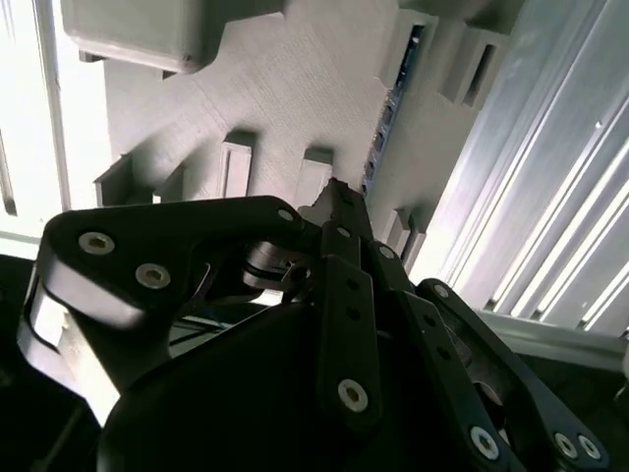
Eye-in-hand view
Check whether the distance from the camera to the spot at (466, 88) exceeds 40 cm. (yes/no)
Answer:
no
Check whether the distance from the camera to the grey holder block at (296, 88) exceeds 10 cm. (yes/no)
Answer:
yes
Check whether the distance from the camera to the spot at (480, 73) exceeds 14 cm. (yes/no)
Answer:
yes
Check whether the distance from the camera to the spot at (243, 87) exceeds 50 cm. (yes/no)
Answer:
no
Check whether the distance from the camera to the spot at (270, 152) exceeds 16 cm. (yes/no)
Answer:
yes
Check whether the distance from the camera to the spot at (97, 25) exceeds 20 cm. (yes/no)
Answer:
no
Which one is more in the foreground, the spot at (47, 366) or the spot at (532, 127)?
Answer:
It looks like the spot at (47, 366) is nearer.
